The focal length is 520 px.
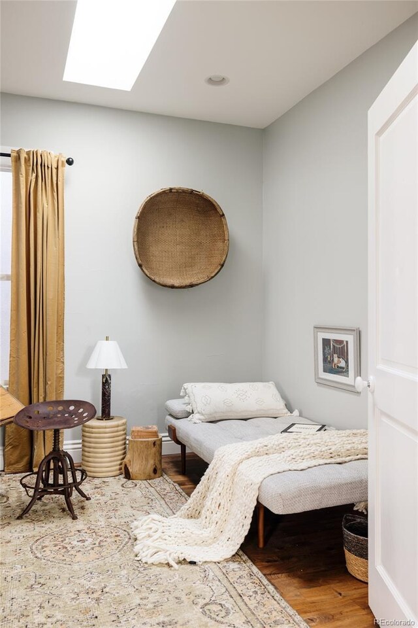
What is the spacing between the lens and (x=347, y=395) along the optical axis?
3.34 metres

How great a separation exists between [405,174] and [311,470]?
1.46 metres

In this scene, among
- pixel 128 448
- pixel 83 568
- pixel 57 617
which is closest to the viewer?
pixel 57 617

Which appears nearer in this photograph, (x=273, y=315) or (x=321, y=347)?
(x=321, y=347)

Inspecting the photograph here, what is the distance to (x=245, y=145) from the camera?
448cm

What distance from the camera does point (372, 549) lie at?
193 centimetres

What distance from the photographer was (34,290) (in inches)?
146

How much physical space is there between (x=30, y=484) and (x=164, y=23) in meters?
2.92

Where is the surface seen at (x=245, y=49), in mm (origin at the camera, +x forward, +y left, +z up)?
(3131, -219, 1598)

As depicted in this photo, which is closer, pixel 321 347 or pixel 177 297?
pixel 321 347

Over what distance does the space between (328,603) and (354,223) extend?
2149 mm

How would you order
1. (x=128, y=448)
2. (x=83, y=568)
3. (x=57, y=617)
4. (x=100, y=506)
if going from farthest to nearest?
(x=128, y=448), (x=100, y=506), (x=83, y=568), (x=57, y=617)

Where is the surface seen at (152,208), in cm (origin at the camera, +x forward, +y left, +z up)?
(414, 45, 84)

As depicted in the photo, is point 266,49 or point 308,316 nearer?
point 266,49

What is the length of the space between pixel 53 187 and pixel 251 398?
2.12 meters

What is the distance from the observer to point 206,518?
8.73ft

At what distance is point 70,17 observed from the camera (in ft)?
9.24

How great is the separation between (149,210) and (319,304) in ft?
5.05

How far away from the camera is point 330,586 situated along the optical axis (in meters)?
2.18

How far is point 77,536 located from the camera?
2615mm

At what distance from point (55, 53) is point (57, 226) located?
1149 mm

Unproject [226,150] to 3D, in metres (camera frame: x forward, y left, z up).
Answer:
(4.42, -0.15, 1.39)

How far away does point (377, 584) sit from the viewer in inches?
74.2
